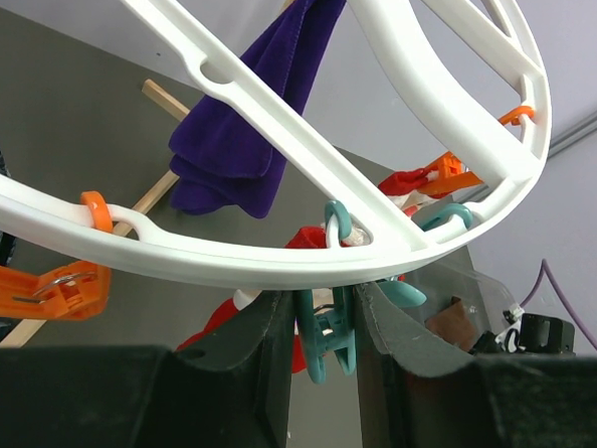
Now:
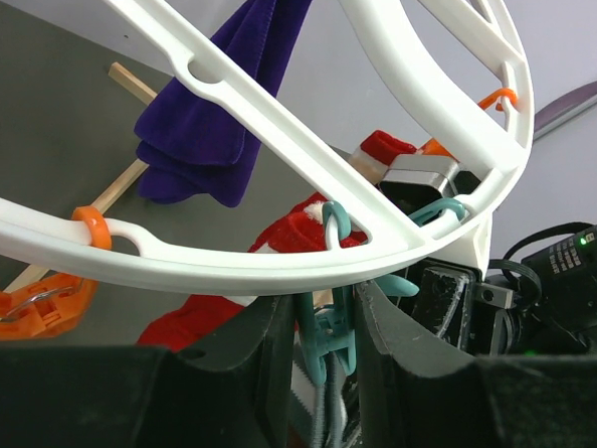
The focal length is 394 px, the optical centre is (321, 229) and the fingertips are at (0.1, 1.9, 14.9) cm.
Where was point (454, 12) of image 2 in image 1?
[470, 24]
